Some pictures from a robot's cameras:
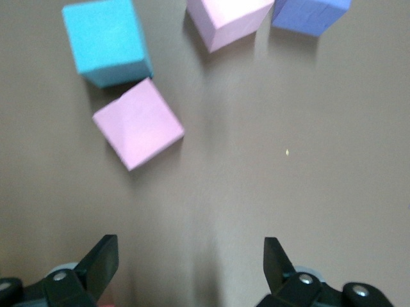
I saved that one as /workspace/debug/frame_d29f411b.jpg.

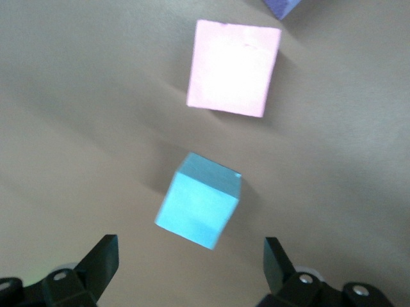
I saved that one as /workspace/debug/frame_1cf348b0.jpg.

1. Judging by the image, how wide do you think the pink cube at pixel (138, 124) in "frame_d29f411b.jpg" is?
About 63 mm.
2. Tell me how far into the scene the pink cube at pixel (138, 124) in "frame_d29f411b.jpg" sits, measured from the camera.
About 225 mm.
